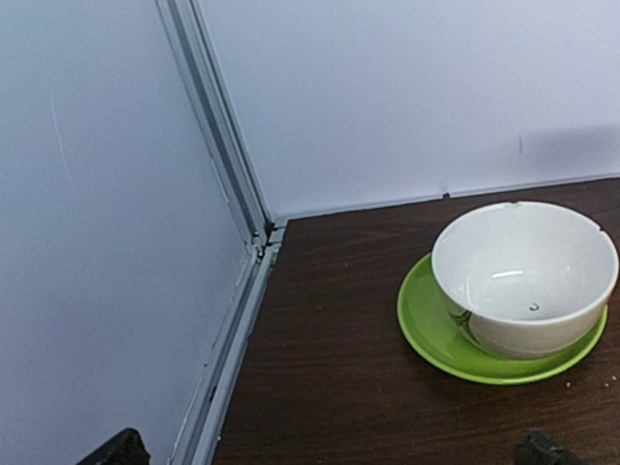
**Question:** Please compute the straight-line distance between the point at (x=396, y=353) and the point at (x=0, y=293). (Unit: cm)
**Answer:** 25.4

**Question:** What's the range from the camera to the point at (x=263, y=192) (cm)?
**Answer:** 51.3

**Question:** Please report how much more distance separates the camera from the point at (x=248, y=11) than from the point at (x=396, y=353). (Unit: cm)
**Answer:** 10.6

**Question:** Please report the distance between the lens and the point at (x=0, y=293). (Unit: cm)
**Answer:** 19.1

**Question:** please estimate depth for the point at (x=236, y=139)
(Unit: cm)
**Answer:** 47.2

